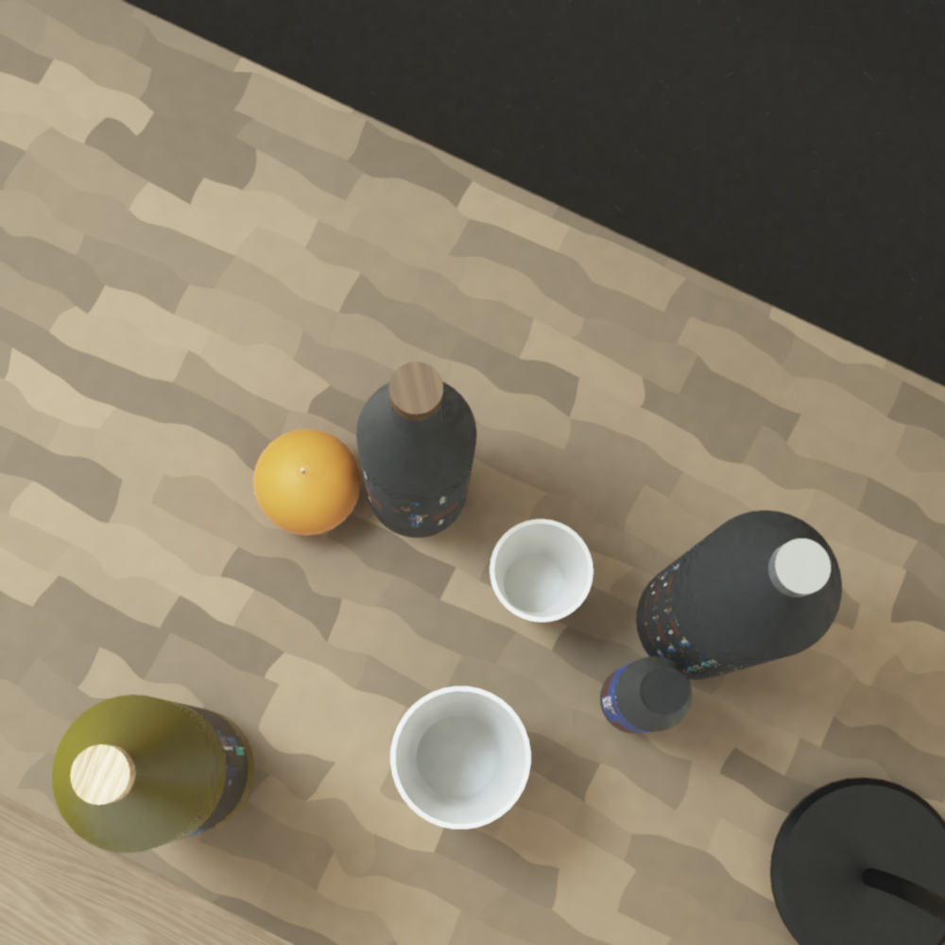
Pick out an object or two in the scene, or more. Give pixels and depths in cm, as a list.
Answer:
- bottle [149,772]: 77.0 cm

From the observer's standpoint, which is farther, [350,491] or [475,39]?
[475,39]

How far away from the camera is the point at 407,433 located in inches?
33.02

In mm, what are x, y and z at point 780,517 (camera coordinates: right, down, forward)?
(181, 26, 846)

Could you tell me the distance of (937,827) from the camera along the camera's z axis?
3.398 ft

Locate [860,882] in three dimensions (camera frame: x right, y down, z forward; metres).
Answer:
(0.277, 0.292, 1.026)

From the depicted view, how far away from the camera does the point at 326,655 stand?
3.483ft

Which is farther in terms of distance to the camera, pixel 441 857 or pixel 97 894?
pixel 97 894

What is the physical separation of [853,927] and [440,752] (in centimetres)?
31.8

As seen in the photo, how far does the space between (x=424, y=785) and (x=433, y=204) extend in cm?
44.8

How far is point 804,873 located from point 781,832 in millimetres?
32

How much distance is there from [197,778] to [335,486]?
274 millimetres

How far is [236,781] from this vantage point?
3.103ft

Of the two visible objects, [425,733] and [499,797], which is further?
[425,733]

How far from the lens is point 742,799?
1052 mm

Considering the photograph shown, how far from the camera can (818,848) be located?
103.0 cm

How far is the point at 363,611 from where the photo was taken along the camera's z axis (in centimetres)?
106.9

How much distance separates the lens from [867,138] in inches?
48.33
